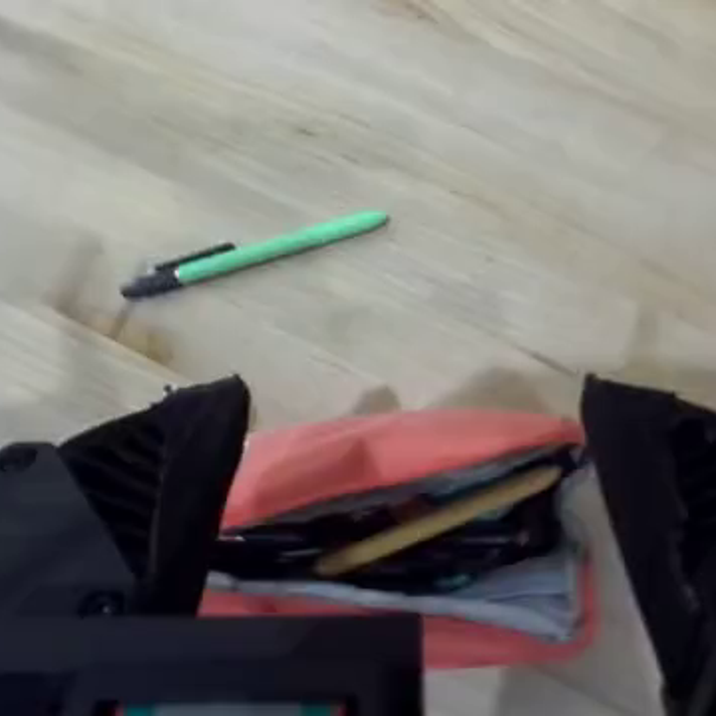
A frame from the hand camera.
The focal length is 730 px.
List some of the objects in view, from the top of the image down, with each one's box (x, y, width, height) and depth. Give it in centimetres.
- green pen: [121, 211, 267, 89], 37.9 cm
- wooden pencil: [314, 465, 247, 112], 31.4 cm

